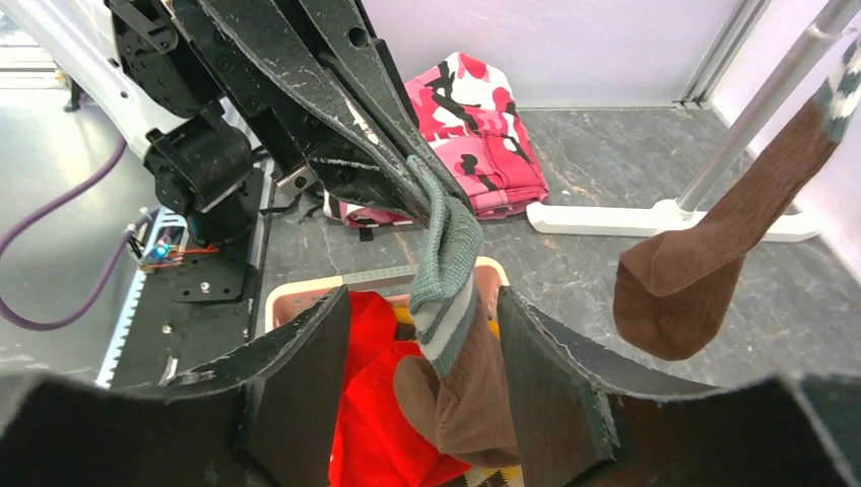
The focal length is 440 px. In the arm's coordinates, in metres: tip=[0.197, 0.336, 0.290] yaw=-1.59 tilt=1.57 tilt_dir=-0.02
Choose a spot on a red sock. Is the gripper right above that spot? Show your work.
Red sock: at (377, 407)
Going straight down, the gripper lands at: (423, 294)
Offset right in the image ≈ -0.018 m
Offset up in the image ≈ 0.022 m, ignoring height (the point only appears below the landing spot because of the viewpoint)
Image right, in the arm's axes = (cos(yaw), sin(yaw)) = (cos(-1.59), sin(-1.59)) = (-0.019, -1.000)
Image up, in the arm's axes = (-sin(yaw), cos(yaw)) = (1.000, -0.019)
Move = offset right · image right + offset up · image up = -0.018 · (-0.019, -1.000) + 0.022 · (1.000, -0.019) = (0.022, 0.018) m
Goal = tip + move = (0.197, 0.336) + (0.022, 0.018) = (0.219, 0.354) m
Distance to move = √(0.022² + 0.018²) = 0.028 m
Lined up (within 0.02 m)? 0.028 ≥ 0.02, so no
